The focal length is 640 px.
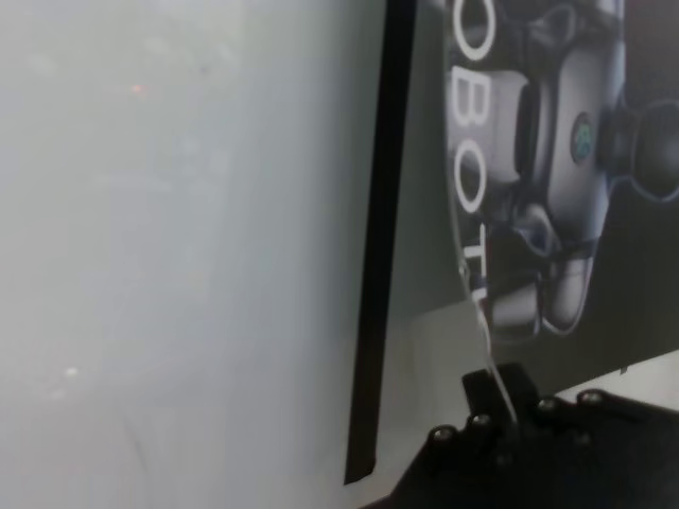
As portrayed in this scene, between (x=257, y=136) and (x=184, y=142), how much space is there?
2.3 cm

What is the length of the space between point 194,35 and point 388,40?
0.064 m

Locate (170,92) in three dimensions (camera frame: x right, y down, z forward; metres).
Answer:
(-0.050, -0.049, 0.181)

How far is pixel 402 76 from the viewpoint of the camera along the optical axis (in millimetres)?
213

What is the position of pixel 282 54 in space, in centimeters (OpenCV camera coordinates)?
(-2.0, -6.4, 19.4)

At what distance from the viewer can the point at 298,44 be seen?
0.196 meters

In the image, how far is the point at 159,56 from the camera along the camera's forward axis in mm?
177

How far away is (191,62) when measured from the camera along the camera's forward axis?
182mm

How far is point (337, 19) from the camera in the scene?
0.201 meters

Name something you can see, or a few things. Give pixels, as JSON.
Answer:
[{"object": "strip", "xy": [377, 244]}]

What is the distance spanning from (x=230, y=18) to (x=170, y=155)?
43 mm

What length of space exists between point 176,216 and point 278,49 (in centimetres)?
5.9

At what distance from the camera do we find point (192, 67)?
18.2 centimetres

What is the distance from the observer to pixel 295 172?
0.205m

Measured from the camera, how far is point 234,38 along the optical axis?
0.186 meters
